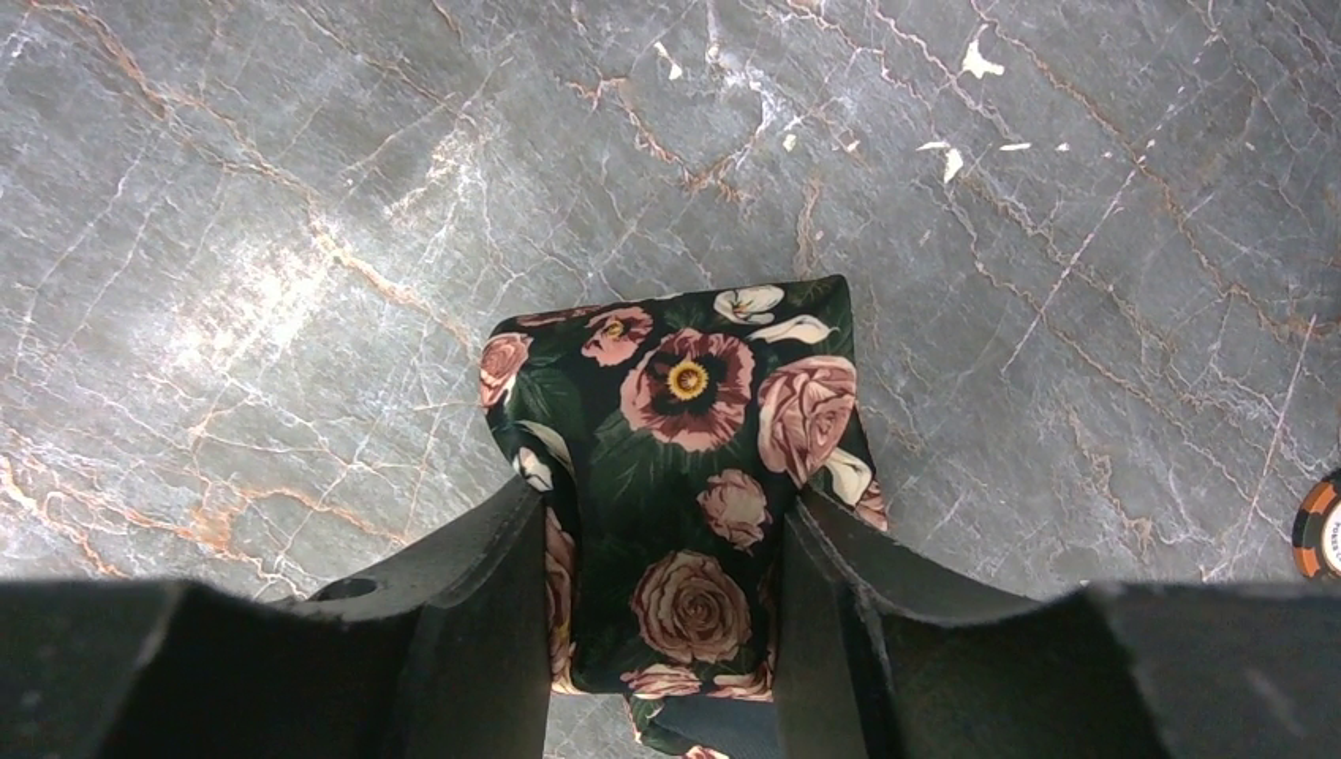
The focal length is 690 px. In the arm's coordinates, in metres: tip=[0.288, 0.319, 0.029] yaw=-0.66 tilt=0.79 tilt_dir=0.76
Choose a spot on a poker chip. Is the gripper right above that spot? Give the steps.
Poker chip: pixel (1314, 538)
Going straight down, the gripper lands at: (659, 458)
Gap right in the picture ≈ 0.192 m
Gap up in the picture ≈ -0.032 m
Picture right, in the arm's axes = (cos(yaw), sin(yaw)) = (cos(-0.66), sin(-0.66)) = (0.790, -0.613)
Picture up, in the arm's axes = (-sin(yaw), cos(yaw)) = (0.613, 0.790)
Move = gap right × picture right + gap up × picture up = 0.192 × (0.790, -0.613) + (-0.032) × (0.613, 0.790) = (0.132, -0.143) m
New position = tip + move = (0.288, 0.319) + (0.132, -0.143) = (0.420, 0.176) m
Length of the move = √(0.132² + (-0.143)²) = 0.195 m
Lined up (within 0.02 m)? 0.195 ≥ 0.02, so no
